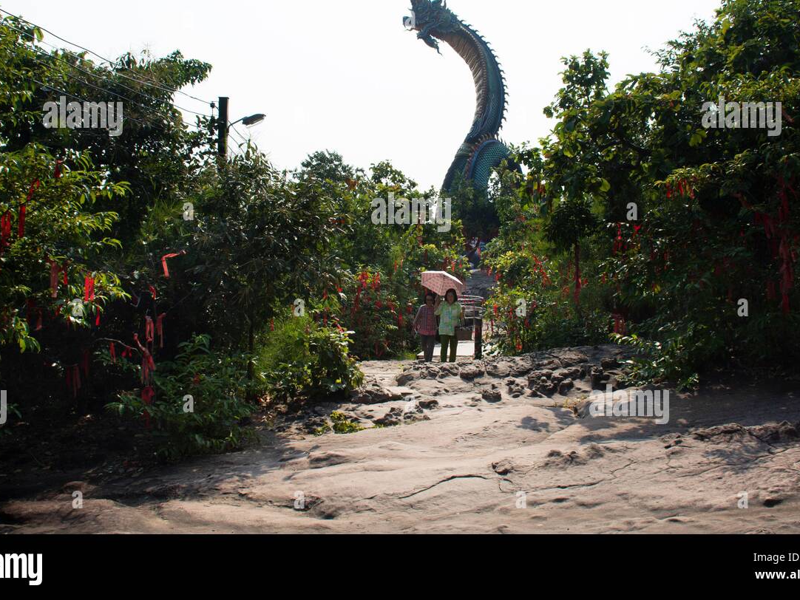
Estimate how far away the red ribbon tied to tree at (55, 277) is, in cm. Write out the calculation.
Opposite edges: (55, 261), (52, 298)
Physical size ≈ 33.3 cm
Size in pixels = √((55 - 52)² + (298 - 261)²) = 37 px
Focal length ≈ 740 px
Distance from the camera = focal length × physical size / size in pixels = 740 × 33.3 / 37 = 666.0 cm
